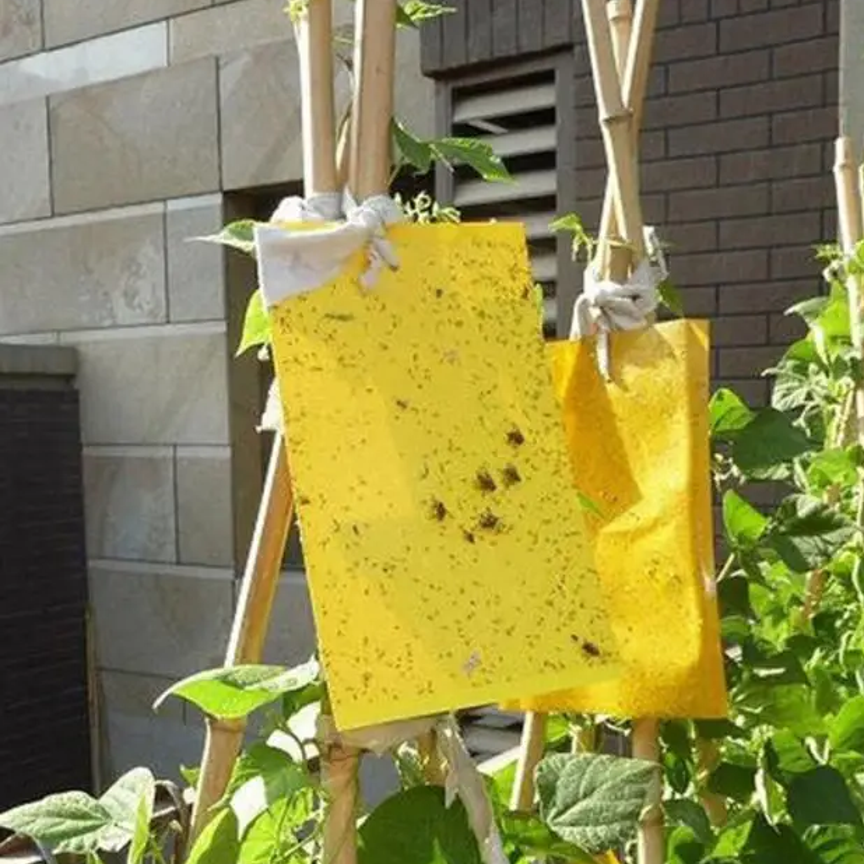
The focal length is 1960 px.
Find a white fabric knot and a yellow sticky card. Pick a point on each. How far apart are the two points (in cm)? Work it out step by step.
White fabric knot: pixel (322, 243), depth ≈ 101.4 cm
Yellow sticky card: pixel (434, 484), depth ≈ 102.6 cm
Offset in the image plane ≈ 13.6 cm
Depth offset = 102.6 - 101.4 = 1.2 cm
Straight-line distance = √(offset in the image plane² + depth offset²) = √(13.6² + 1.2²) = 13.7 cm
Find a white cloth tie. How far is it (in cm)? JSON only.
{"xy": [620, 299], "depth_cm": 127.3}
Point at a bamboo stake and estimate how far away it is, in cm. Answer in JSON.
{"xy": [863, 404], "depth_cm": 162.5}
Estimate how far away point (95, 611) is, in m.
4.38
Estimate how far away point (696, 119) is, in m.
3.02
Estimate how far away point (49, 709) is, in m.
4.19
